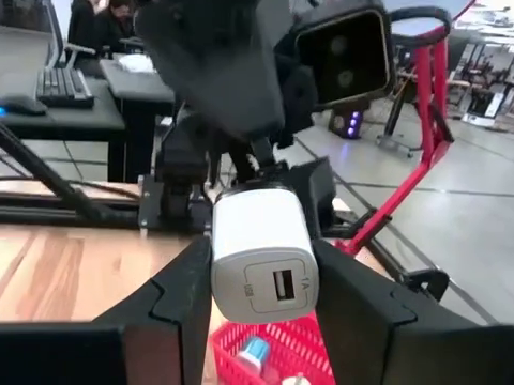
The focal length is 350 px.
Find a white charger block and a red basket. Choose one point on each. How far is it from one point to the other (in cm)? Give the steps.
White charger block: pixel (260, 251), depth ≈ 8.6 cm
Red basket: pixel (260, 348), depth ≈ 37.7 cm
Gap across the image ≈ 15.6 cm
Depth gap = 37.7 − 8.6 = 29.1 cm
Straight-line distance = √(gap across the image² + depth gap²) = √(15.6² + 29.1²) = 33.0 cm
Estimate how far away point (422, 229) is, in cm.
276.0
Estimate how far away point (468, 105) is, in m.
5.47
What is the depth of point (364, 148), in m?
4.62
